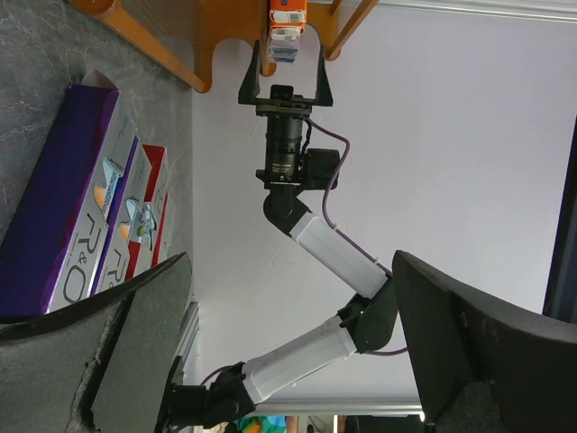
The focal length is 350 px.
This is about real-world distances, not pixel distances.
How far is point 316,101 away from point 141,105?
0.239 meters

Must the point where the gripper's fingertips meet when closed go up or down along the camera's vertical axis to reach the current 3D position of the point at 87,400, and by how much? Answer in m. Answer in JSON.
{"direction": "down", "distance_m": 0.021}

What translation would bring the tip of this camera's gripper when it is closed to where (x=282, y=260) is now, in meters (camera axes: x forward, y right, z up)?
(0.721, -0.025, -0.085)

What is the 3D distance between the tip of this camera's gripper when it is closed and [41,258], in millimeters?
168

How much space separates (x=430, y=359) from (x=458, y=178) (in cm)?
86.3

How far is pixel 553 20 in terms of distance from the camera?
813 millimetres

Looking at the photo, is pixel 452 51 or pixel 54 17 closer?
pixel 54 17

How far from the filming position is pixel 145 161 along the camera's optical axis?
35.2 cm

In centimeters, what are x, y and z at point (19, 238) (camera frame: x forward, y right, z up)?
(22.1, -17.4, -1.3)

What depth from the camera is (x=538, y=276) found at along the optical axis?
3.151ft

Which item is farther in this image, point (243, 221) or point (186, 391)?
point (243, 221)

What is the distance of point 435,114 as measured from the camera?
83.4cm

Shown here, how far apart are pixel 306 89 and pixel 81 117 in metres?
0.594

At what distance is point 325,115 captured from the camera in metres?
0.809

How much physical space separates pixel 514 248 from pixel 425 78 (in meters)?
0.507

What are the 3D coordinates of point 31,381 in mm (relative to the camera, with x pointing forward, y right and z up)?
(61, -46, -28)

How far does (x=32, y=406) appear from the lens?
0.063 m

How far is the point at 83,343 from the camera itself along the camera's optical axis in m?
0.075

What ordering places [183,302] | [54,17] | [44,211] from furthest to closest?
[54,17], [44,211], [183,302]

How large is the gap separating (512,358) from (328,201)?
0.794 metres

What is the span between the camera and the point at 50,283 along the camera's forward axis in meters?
0.210

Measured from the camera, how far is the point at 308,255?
87.2 cm

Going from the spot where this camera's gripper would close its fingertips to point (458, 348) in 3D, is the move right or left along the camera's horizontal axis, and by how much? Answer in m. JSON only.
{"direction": "right", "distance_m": 0.044}

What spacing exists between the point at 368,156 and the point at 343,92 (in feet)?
0.521

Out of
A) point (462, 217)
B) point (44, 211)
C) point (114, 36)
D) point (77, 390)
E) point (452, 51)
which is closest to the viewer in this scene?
point (77, 390)

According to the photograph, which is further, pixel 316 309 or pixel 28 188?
pixel 316 309

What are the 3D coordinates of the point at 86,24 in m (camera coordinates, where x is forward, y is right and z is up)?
(0.308, -0.183, 0.170)
